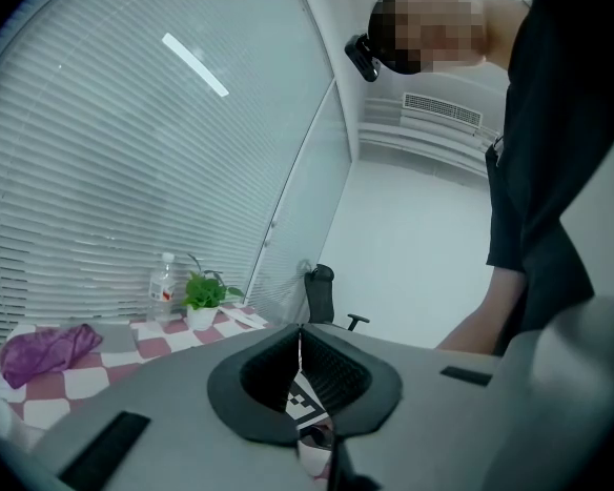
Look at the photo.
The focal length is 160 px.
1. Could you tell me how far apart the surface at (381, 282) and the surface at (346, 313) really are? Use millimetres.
Roughly 535 mm.
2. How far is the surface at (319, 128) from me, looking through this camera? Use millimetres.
977 mm.
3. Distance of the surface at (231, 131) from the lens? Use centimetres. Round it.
The surface at (231, 131) sits about 45 cm away.
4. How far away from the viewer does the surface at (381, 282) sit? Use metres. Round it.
1.69 m or so.
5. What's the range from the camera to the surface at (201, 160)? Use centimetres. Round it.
40 cm.
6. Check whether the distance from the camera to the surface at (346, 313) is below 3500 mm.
Yes
